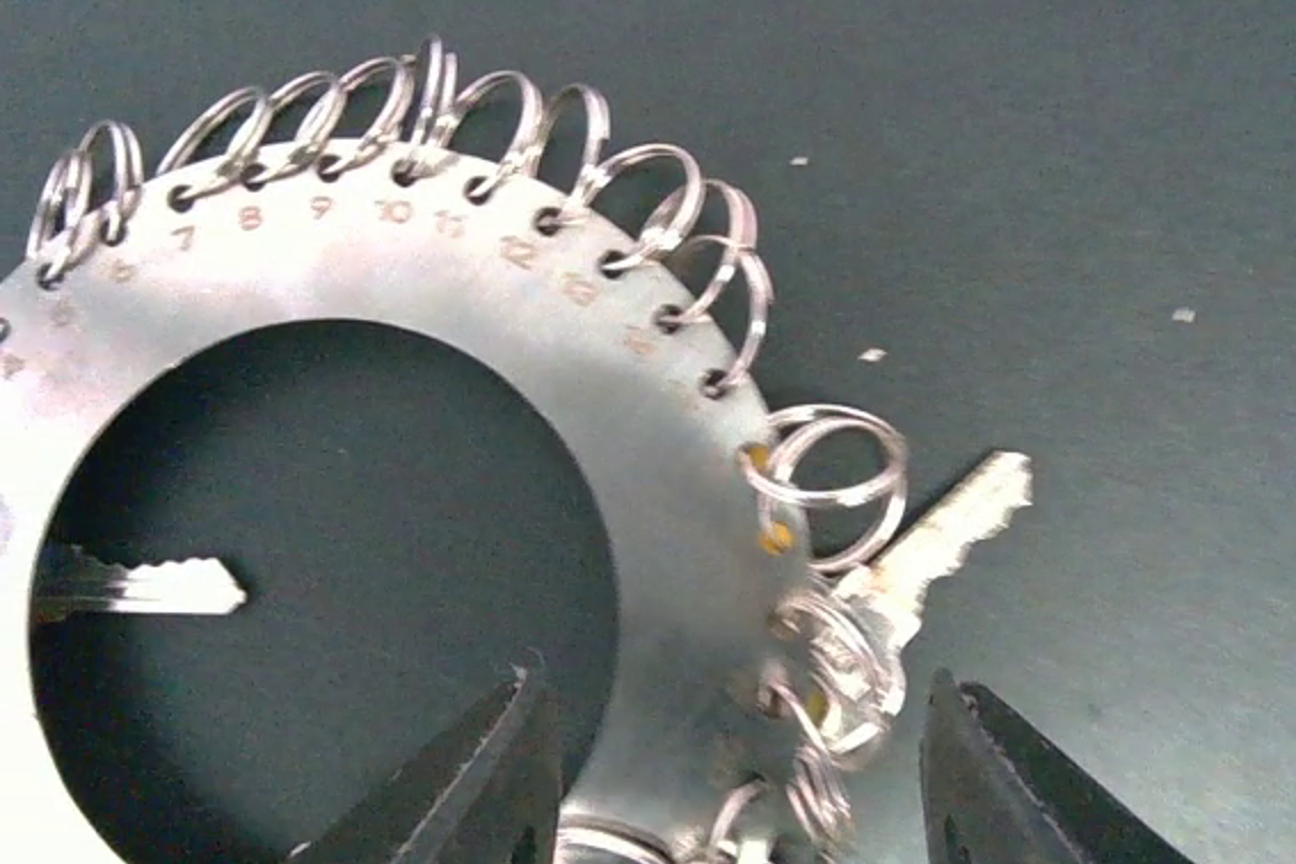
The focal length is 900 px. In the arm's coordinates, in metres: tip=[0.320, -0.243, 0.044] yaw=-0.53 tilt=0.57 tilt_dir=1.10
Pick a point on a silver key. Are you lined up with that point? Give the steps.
Silver key: pixel (881, 593)
Where the gripper would land: (750, 682)
Error right in the image: about 0.018 m
Error up in the image: about 0.012 m
Image right, in the arm's axes = (cos(yaw), sin(yaw)) = (cos(-0.53), sin(-0.53)) = (0.863, -0.506)
Image up, in the arm's axes = (-sin(yaw), cos(yaw)) = (0.506, 0.863)
Move = error right * image right + error up * image up = 0.018 * (0.863, -0.506) + 0.012 * (0.506, 0.863) = (0.022, 0.001) m
New position = tip + move = (0.320, -0.243) + (0.022, 0.001) = (0.342, -0.242) m
Distance to move = sqrt(0.022^2 + 0.001^2) = 0.022 m
Lined up (within 0.02 m)? 0.022 >= 0.02, so no
